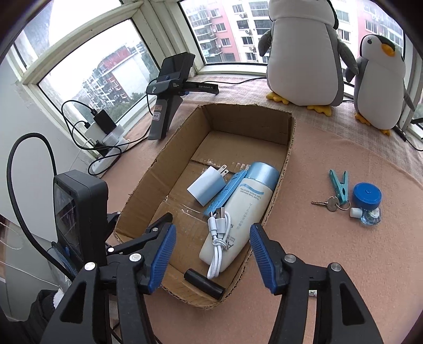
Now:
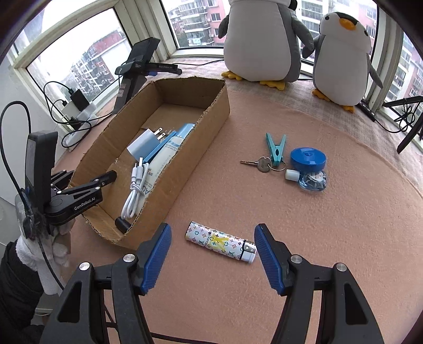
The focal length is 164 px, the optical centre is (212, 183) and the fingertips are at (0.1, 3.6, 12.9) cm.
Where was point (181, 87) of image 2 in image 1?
[235, 114]
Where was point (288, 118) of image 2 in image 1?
[342, 149]
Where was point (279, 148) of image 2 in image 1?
[345, 187]
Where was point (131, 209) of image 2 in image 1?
[218, 268]
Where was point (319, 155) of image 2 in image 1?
[376, 192]
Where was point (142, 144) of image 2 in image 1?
[207, 186]
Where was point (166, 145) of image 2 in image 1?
[241, 189]
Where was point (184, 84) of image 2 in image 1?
[241, 111]
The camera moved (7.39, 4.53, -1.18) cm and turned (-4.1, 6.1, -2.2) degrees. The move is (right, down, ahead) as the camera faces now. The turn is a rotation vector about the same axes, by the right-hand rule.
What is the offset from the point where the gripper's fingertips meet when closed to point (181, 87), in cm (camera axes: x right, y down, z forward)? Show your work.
Match in image 1: (235, 114)
Lens distortion: too large to triangulate
Depth by eye ~ 25.5 cm
Right of the camera ~ -5.6 cm
Down from the camera ~ -17.3 cm
Offset = (right, down, depth) - fingertips = (-5.6, -17.3, 25.5) - (0.1, 3.6, 12.9) = (-5.7, -20.9, 12.6) cm
Is that point where the fingertips would close? no
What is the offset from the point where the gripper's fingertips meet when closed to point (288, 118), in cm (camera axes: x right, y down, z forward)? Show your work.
Match in image 1: (342, 149)
Lens distortion: too large to triangulate
Depth by eye ~ 23.8 cm
Right of the camera ~ 12.8 cm
Down from the camera ~ -10.9 cm
Offset = (right, down, depth) - fingertips = (12.8, -10.9, 23.8) - (0.1, 3.6, 12.9) = (12.7, -14.5, 10.9) cm
Is that point where the fingertips would close? no
